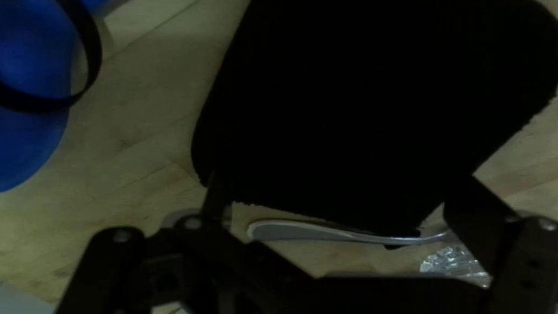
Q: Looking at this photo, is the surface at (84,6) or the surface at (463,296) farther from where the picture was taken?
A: The surface at (84,6)
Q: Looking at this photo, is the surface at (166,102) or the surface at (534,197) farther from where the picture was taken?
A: The surface at (534,197)
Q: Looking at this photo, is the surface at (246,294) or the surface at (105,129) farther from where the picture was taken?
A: The surface at (105,129)
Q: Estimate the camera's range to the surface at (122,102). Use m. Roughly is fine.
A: 0.20 m
